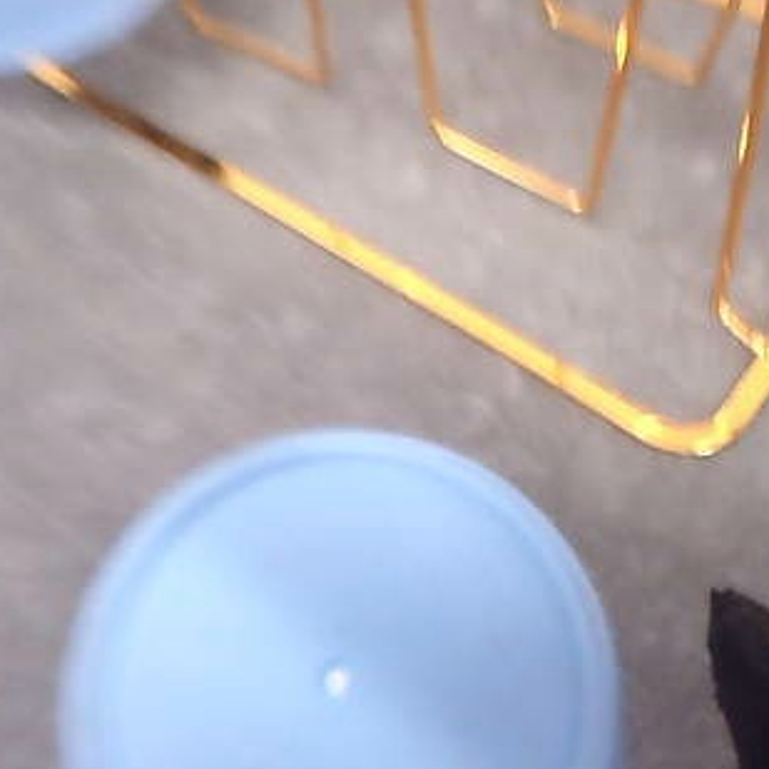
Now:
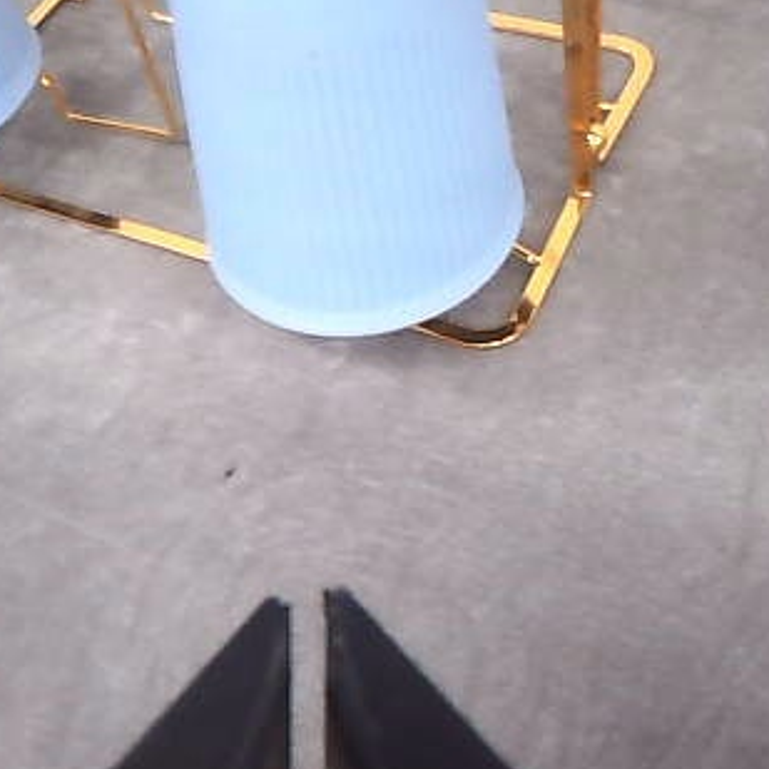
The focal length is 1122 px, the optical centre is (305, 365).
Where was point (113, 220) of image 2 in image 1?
[226, 170]
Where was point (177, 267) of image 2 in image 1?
[292, 249]
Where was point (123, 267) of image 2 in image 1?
[226, 234]
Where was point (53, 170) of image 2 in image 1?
[164, 89]
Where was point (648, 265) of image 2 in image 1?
out of view
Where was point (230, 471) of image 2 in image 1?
hidden
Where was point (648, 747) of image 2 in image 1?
out of view
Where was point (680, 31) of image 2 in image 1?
out of view
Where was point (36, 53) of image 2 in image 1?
out of view
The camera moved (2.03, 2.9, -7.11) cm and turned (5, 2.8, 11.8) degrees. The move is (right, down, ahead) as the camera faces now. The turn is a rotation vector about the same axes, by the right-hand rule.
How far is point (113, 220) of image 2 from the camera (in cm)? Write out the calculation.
Match in image 1: (226, 170)
Lens distortion: small
Without the rotation = (226, 170) rotated by (-5, -2.8, -11.8) degrees = (144, 294)
Shift in y = 294 − 220 = 74 px
Pixels from centre = 294 − 365 = -71 px
Depth = (focal length × move down − pixels from centre × move ahead) / shift = (1122 × 2.9 − (-71) × (-7.11)) / 74 = (3253.8 − 504.81) / 74 = 2748.99 / 74 = 37.1 cm
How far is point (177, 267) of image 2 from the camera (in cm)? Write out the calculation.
Match in image 1: (292, 249)
Lens distortion: small
Without the rotation = (292, 249) rotated by (-5, -2.8, -11.8) degrees = (224, 357)
Shift in y = 357 − 267 = 90 px
Pixels from centre = 357 − 365 = -8 px
Depth = (focal length × move down − pixels from centre × move ahead) / shift = (1122 × 2.9 − (-8) × (-7.11)) / 90 = (3253.8 − 56.88) / 90 = 3196.92 / 90 = 35.5 cm
